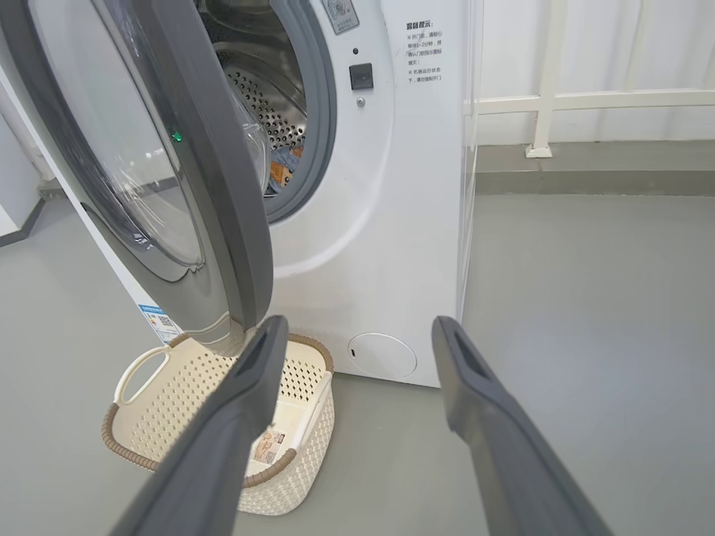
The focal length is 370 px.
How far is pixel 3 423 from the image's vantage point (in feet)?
2.08

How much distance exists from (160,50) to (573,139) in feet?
4.08

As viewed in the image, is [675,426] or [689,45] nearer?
[675,426]

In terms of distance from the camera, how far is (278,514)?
41.9 centimetres

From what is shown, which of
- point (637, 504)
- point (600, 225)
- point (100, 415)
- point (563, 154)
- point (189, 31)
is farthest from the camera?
point (563, 154)

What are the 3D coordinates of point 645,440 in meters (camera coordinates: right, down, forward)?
(0.374, 0.224, 0.475)

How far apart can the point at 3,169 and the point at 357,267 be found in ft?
5.74

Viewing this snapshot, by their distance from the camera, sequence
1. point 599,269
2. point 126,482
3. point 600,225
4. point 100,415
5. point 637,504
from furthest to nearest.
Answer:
1. point 600,225
2. point 599,269
3. point 100,415
4. point 126,482
5. point 637,504

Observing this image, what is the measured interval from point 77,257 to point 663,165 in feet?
5.68

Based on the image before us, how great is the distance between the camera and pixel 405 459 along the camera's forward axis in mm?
493

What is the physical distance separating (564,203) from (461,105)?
836 mm

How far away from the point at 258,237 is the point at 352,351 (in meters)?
0.38

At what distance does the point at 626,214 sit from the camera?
92.8cm

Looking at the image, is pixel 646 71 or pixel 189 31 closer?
pixel 189 31

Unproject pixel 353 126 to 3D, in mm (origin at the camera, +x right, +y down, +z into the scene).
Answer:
(-5, -140, 363)

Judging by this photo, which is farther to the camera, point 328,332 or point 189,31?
point 328,332

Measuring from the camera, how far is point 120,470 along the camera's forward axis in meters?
0.53

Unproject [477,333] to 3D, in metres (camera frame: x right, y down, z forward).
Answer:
(0.211, 0.117, 0.657)

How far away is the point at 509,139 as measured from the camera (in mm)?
1114

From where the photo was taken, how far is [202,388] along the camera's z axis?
1.920 ft

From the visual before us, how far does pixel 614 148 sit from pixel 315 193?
105.7 centimetres

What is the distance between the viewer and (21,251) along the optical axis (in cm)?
125.0

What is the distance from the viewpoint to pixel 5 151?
141.8 centimetres
